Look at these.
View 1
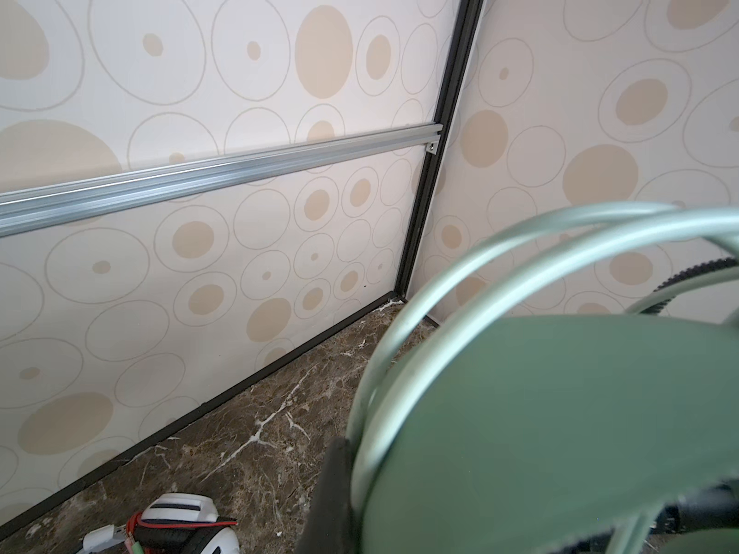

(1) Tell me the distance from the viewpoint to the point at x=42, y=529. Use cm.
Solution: 42
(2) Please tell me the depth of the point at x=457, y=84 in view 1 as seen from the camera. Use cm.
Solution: 64
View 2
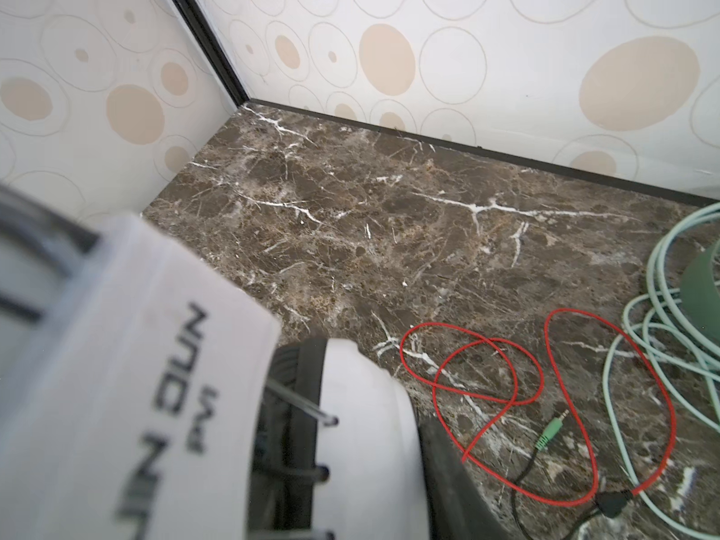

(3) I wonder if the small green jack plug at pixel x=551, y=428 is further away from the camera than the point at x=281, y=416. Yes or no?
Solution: Yes
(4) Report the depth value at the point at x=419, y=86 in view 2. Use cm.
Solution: 50
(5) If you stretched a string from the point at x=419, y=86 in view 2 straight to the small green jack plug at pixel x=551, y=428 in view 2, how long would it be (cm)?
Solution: 48
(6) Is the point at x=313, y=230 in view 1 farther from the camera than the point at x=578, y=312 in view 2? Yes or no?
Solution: Yes
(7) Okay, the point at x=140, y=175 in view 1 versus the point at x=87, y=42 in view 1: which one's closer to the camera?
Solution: point at x=87, y=42 in view 1
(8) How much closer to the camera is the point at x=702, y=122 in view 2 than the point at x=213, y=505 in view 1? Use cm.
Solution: 9
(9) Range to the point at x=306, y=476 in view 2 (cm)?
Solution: 7
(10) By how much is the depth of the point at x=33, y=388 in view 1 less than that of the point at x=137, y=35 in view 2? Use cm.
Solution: 19
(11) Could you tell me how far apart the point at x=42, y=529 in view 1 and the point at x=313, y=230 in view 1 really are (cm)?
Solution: 58
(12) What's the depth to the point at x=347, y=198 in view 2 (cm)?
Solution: 51
